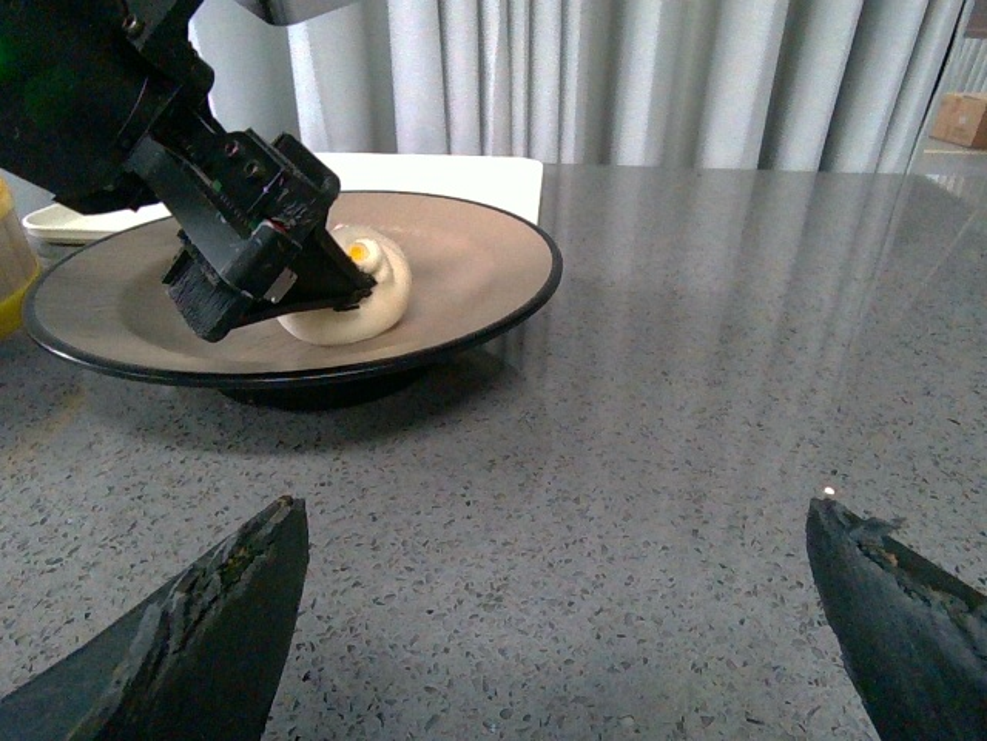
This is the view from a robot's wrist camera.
<question>What lateral offset separates the plate at pixel (101,309) from the gripper's fingertips in mm? Count left as positive.</question>
<answer>+176</answer>
<question>Give me the range from the camera to the plate at pixel (101,309). Give it in mm.</question>
<answer>260</answer>
